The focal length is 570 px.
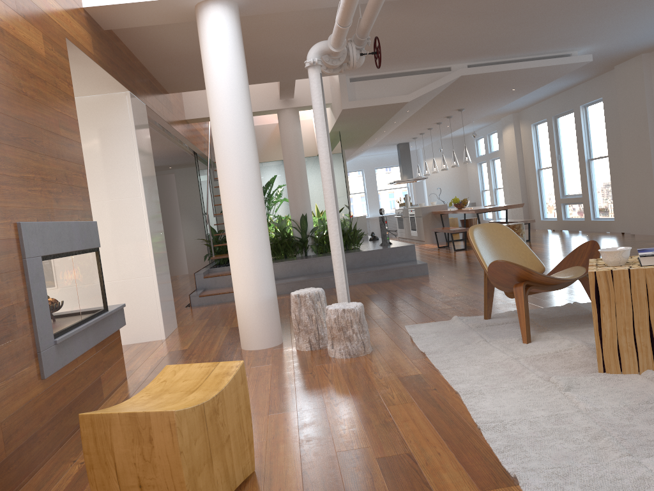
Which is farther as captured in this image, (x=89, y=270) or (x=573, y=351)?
(x=89, y=270)

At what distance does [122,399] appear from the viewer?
3.44m

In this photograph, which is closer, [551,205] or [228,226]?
[228,226]

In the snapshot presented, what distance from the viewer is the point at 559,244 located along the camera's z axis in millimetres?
9043

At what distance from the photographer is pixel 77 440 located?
9.21 ft

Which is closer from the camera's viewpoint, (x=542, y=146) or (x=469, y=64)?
(x=469, y=64)

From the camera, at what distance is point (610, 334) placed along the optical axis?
2.74 m

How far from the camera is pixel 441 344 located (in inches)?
148

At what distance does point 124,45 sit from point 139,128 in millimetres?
738

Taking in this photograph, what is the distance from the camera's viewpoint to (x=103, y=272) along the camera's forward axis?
16.9 feet

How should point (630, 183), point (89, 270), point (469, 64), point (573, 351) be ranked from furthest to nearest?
point (630, 183) > point (469, 64) > point (89, 270) > point (573, 351)

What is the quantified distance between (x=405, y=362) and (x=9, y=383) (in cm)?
211

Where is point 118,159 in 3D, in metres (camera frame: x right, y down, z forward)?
(-1.88, -0.78, 5.12)

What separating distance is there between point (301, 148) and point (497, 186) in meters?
8.33

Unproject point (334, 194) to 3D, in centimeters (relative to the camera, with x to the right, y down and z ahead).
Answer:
(6, -41, 455)

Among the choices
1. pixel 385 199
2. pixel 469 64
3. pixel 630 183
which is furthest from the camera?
pixel 385 199

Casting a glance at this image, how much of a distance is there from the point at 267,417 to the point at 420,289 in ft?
12.2

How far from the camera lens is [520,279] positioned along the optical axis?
361 cm

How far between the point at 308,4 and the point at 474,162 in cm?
1261

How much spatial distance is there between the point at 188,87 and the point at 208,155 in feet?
9.84

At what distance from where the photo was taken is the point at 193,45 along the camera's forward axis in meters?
5.41

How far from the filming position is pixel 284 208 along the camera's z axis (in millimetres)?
12796

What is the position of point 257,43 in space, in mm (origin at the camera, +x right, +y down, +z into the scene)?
(-683, -1992, 5581)
